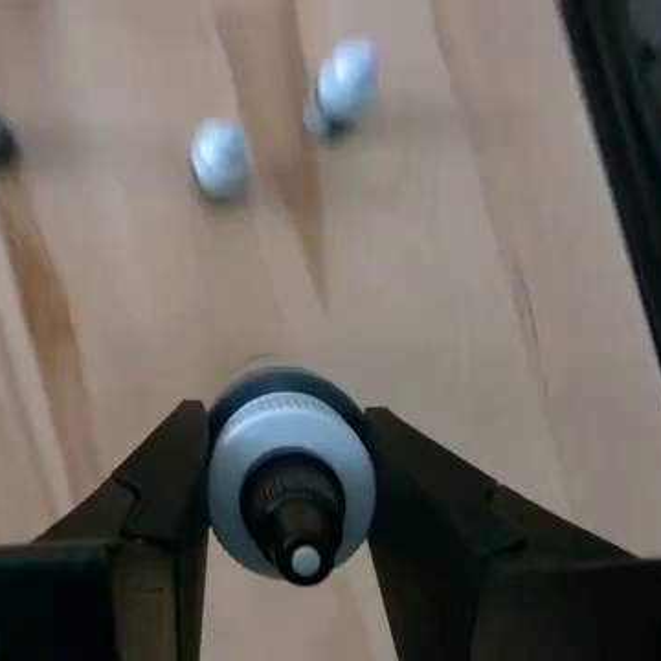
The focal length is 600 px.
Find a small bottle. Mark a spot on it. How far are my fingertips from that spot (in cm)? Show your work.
Where the fingertips would meet: pixel (304, 440), depth ≈ 11.0 cm
Small bottle: pixel (344, 92), depth ≈ 18.2 cm
Forward = object depth − fingertip depth = 18.2 − 11.0 = 7.2 cm
Right of the fingertips ≈ 1.9 cm
Down from the fingertips ≈ -9.4 cm
Distance = √(forward² + right² + down²) = √(7.2² + 1.9² + (-9.4)²) = 12.0 cm
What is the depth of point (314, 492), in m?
0.08
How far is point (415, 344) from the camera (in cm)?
21.7
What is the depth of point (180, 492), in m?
0.07
